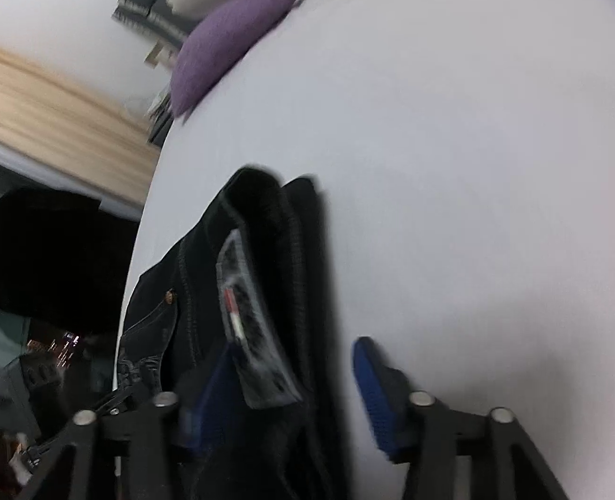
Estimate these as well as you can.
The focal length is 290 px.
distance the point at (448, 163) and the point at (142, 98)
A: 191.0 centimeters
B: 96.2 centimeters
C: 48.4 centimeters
A: 191.0 centimeters
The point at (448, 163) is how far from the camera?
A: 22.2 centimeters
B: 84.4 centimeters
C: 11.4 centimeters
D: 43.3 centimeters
C: 11.4 centimeters
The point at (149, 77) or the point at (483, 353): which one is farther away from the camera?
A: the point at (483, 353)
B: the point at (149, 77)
B: the point at (149, 77)
